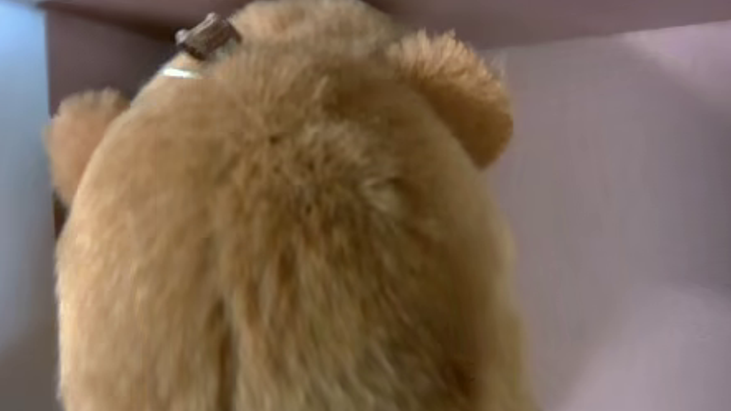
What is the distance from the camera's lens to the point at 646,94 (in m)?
0.124

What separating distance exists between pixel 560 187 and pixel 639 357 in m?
0.044

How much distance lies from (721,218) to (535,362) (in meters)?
0.053

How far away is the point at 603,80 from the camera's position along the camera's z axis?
12.7cm

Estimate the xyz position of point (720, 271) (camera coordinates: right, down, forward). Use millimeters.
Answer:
(77, 14, 120)

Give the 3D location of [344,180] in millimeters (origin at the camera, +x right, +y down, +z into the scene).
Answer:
(-2, -3, 60)

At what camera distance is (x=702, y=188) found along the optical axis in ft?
0.395

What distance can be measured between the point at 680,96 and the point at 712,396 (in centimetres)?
6.7

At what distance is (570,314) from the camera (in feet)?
0.435

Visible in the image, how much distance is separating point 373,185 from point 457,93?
0.82 inches

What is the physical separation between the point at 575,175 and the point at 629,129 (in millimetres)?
15

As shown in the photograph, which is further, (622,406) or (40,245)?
(622,406)

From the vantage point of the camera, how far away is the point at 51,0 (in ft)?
0.277

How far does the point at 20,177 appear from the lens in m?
0.083

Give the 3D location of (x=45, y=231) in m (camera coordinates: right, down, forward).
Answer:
(-0.054, 0.004, 0.086)

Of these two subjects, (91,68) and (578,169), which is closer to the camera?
(91,68)

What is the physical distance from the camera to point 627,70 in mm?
125

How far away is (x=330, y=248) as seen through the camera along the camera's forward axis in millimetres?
58

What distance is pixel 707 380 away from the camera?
122 mm

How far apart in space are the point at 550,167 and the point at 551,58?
0.085 feet

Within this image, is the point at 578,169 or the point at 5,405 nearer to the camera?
the point at 5,405
